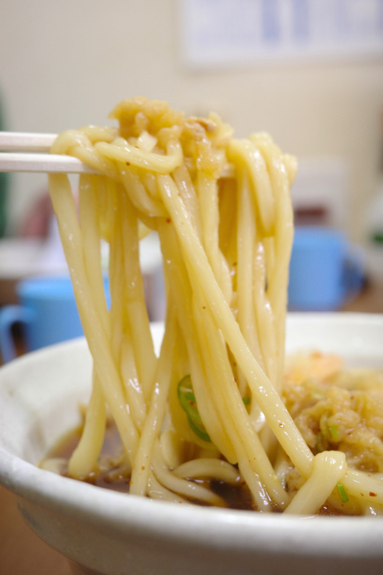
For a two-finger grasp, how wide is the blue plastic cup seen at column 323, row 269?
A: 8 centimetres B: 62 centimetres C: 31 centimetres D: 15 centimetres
A
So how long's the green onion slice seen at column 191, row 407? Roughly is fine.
3 centimetres
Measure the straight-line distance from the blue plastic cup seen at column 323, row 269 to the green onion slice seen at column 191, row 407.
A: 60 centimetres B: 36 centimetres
B
